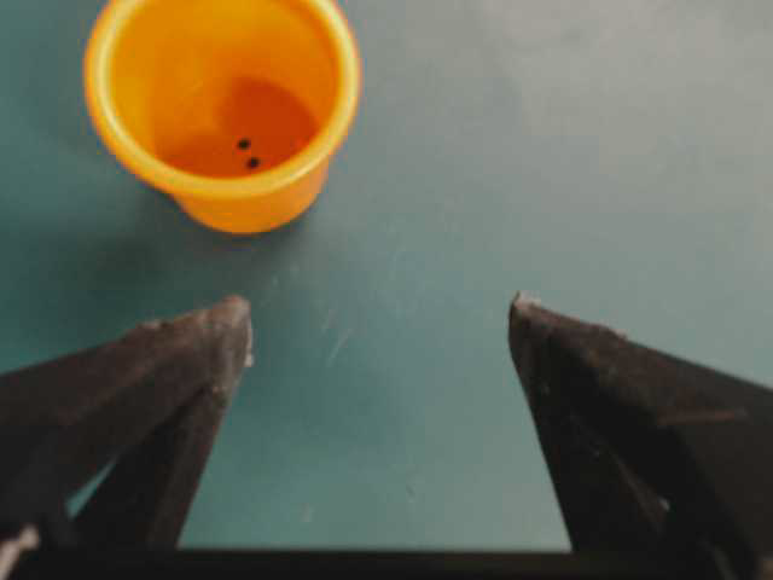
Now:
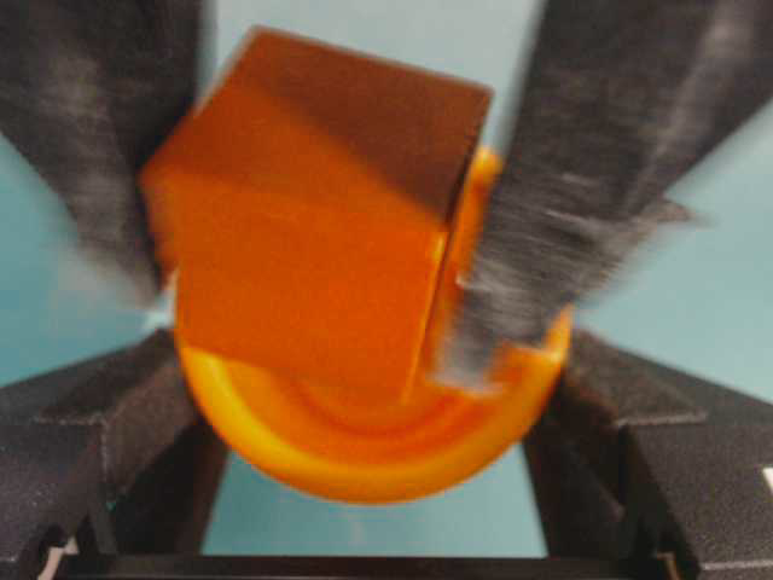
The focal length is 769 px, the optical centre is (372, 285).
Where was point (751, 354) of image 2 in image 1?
out of view
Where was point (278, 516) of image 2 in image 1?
out of view
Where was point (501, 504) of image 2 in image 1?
out of view
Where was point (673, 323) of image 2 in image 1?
out of view
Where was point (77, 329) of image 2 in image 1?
out of view
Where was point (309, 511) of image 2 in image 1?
out of view
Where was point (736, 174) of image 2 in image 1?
out of view
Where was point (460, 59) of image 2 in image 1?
out of view
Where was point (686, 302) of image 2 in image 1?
out of view
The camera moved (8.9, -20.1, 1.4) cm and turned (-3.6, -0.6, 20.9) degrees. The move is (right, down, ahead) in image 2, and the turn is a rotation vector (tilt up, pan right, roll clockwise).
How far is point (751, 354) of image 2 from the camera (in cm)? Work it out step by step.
In image 1: out of view, so can't triangulate
Depth ≈ 19.5 cm
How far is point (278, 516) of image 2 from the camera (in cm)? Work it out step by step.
In image 1: out of view, so can't triangulate
Depth ≈ 19.2 cm
